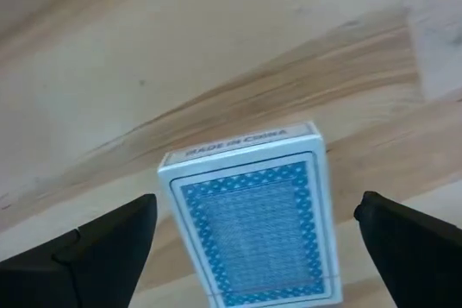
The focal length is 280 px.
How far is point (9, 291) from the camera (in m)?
0.045
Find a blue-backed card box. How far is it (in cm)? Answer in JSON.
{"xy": [251, 225], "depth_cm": 12.2}
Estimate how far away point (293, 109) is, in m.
0.118
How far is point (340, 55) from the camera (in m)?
0.108
